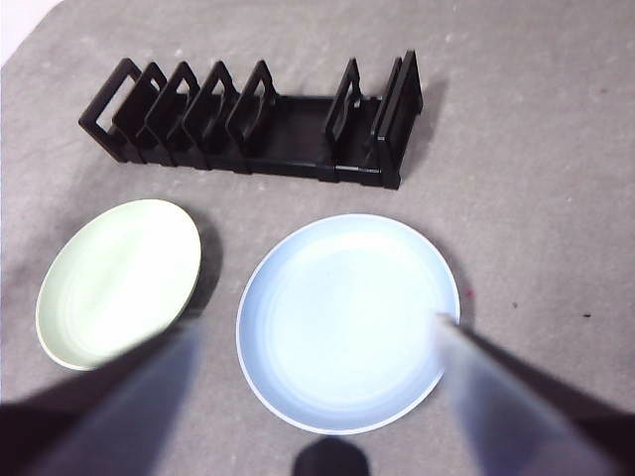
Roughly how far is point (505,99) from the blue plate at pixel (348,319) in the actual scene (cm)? ~29.1 cm
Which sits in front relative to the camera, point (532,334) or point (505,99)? point (532,334)
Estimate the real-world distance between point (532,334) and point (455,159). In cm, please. ~19.3 cm
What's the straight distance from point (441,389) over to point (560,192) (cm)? ~21.0 cm
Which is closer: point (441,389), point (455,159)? point (441,389)
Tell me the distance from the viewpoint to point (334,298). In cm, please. ~42.5 cm
